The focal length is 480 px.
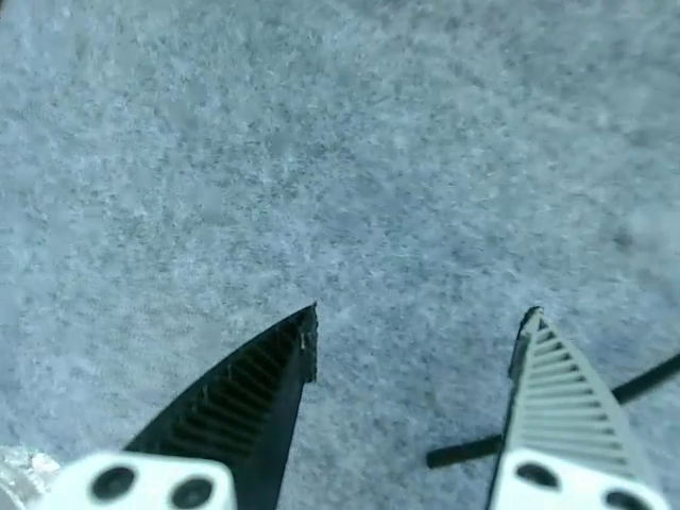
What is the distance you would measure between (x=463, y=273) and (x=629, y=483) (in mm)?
85

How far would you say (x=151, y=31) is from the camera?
189mm

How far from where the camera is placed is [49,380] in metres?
0.204

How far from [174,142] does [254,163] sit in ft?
0.117

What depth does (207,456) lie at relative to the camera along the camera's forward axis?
0.266 feet

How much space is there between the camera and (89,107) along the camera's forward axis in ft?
0.652

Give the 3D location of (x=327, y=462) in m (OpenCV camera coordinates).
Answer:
(-0.004, 0.070, 0.166)

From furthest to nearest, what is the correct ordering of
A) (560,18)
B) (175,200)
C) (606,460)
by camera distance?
(175,200), (560,18), (606,460)

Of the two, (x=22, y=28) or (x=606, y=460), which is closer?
(x=606, y=460)

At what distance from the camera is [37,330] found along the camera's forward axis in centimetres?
20.7

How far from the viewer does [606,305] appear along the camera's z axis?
0.138m

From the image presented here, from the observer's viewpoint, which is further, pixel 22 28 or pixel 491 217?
pixel 22 28

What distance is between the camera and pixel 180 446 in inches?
3.24

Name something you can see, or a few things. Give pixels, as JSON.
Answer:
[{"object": "black cord", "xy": [468, 452]}]

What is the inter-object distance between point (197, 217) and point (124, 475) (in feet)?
0.393

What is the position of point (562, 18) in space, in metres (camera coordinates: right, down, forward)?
(0.066, -0.071, 0.142)

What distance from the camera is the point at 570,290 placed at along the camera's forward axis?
0.141 m
